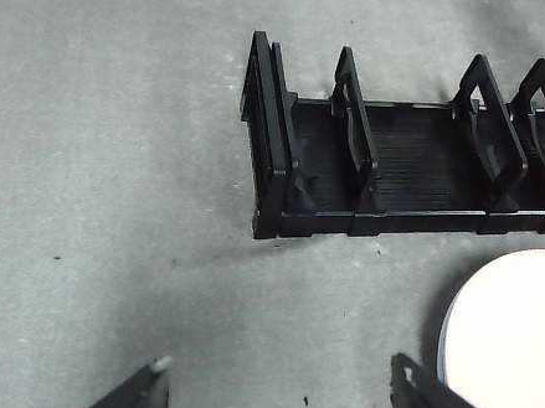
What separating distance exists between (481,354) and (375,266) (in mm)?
91

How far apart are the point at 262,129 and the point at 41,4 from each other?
23.6cm

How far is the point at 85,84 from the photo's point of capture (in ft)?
1.45

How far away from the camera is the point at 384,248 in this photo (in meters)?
0.41

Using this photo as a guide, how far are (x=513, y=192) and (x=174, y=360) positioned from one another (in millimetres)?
279

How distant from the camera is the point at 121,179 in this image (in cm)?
40.1

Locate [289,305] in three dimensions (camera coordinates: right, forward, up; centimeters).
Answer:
(1.2, 37.1, -6.8)

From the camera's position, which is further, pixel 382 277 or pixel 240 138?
pixel 240 138

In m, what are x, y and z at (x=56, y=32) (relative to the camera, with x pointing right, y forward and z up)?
(-0.172, 0.464, 0.136)

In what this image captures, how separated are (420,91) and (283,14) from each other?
142mm

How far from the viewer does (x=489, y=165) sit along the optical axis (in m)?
0.42

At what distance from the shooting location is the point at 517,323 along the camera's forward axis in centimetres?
38.6

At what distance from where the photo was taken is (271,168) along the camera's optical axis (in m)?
0.34

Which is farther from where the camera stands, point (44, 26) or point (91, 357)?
point (44, 26)

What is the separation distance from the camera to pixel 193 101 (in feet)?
1.48

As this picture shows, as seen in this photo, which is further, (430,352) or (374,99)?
(374,99)

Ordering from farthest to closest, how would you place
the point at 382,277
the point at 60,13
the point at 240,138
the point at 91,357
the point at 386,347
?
the point at 60,13 → the point at 240,138 → the point at 382,277 → the point at 386,347 → the point at 91,357

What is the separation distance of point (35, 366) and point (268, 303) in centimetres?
14.4

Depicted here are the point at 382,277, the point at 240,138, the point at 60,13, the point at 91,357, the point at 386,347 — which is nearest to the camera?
the point at 91,357

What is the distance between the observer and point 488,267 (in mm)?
382

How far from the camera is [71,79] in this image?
44.1cm

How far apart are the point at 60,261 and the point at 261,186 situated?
13.8 centimetres

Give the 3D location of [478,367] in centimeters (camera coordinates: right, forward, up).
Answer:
(13.5, 36.2, -10.7)
